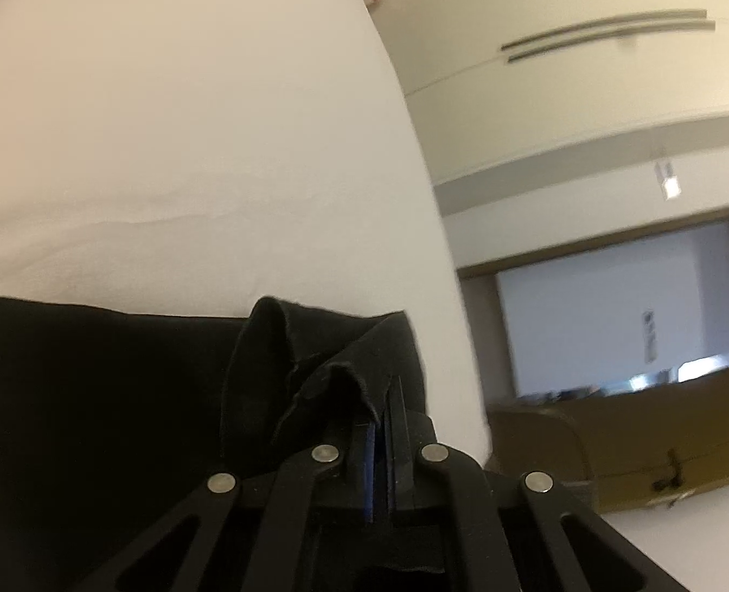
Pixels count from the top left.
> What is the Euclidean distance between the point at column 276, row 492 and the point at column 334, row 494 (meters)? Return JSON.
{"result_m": 0.014}
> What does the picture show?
A black gripper is at a folded part of a dark cloth lying on a white, sheet-like surface, with pale cabinets and an open doorway in the tilted background.
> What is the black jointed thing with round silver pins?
A gripper
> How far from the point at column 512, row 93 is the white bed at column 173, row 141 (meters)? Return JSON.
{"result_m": 1.346}
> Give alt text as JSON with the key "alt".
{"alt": "Black gripper over dark folded fabric on a white surface in a room"}
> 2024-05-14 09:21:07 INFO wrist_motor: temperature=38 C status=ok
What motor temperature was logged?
38 C
